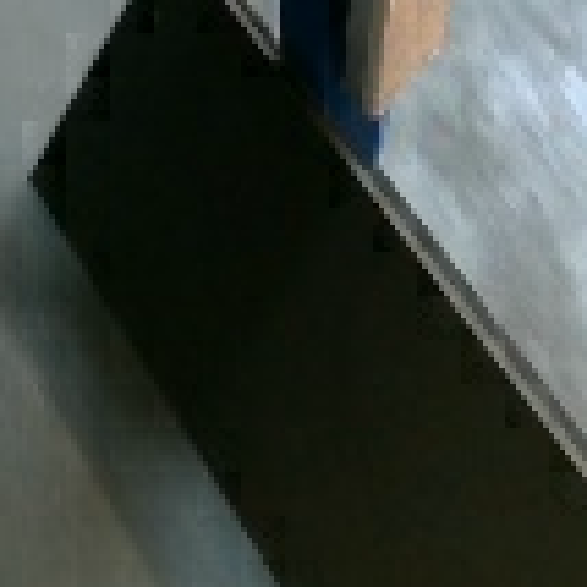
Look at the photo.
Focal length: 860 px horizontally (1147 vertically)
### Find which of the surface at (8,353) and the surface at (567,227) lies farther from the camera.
surface at (567,227)

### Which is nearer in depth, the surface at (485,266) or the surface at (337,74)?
surface at (337,74)

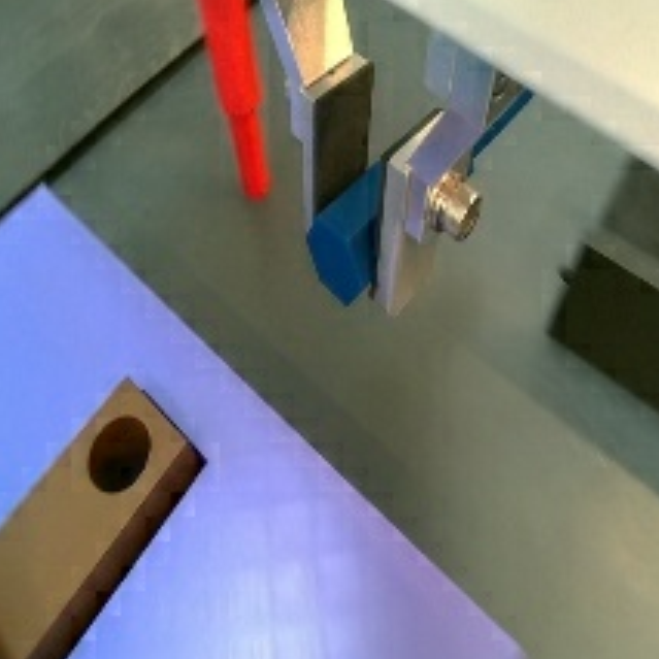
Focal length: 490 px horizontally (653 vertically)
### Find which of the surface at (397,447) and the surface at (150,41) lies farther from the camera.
surface at (150,41)

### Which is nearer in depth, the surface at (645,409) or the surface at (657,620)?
surface at (657,620)

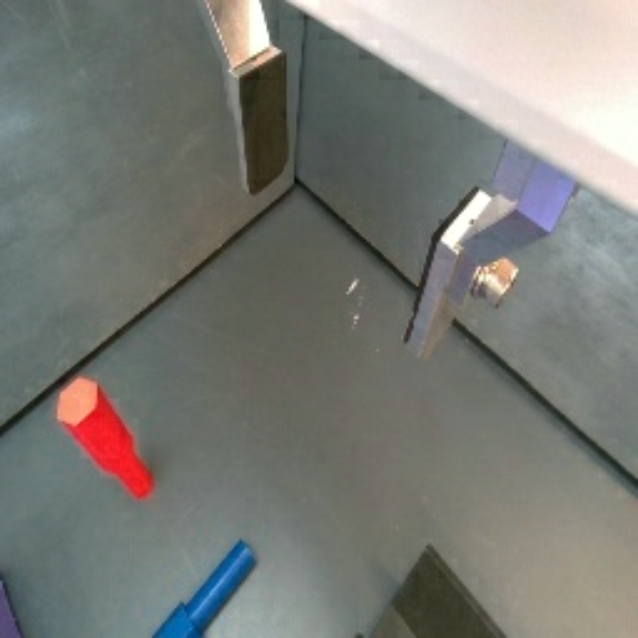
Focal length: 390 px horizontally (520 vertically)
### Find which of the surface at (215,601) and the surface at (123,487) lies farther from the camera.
surface at (123,487)

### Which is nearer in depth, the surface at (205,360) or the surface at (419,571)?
surface at (419,571)

